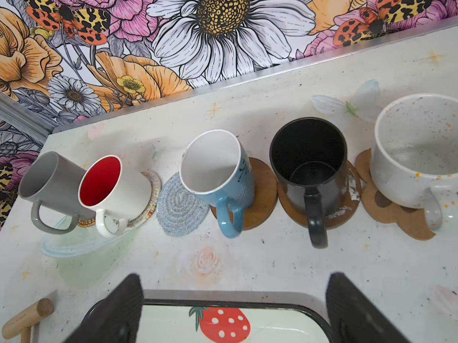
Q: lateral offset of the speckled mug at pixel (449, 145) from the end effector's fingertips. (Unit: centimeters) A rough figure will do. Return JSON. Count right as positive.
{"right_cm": 24}

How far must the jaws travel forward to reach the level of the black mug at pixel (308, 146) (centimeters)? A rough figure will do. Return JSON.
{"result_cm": 22}

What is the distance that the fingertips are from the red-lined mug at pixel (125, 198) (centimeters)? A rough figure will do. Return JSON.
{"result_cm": 34}

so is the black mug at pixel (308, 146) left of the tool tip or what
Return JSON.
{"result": false}

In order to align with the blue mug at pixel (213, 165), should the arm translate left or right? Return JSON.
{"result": "left"}

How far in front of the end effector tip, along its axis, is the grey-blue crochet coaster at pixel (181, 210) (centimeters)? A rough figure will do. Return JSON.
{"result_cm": 26}

